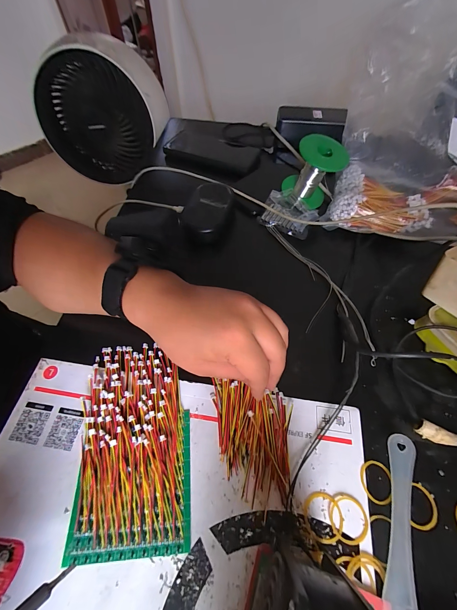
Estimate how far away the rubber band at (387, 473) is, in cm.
21.7
